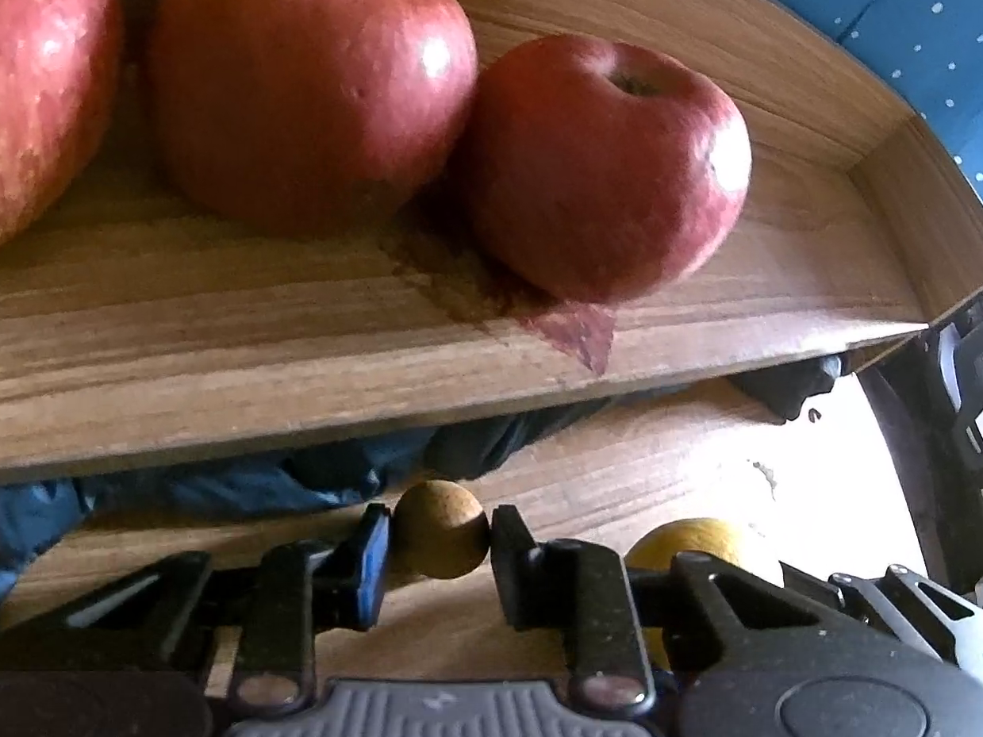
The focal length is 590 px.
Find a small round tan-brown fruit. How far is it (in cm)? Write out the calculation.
Location: (437, 520)
Opposite edges: (440, 481), (440, 578)
Apparent span = 578 − 481 = 97 px
True span ≈ 2.4 cm
Depth = focal length × true span ÷ apparent span = 590 × 2.4 ÷ 97 = 14.6 cm
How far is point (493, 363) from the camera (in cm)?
12.2
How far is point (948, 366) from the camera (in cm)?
106.7
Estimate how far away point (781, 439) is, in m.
0.250
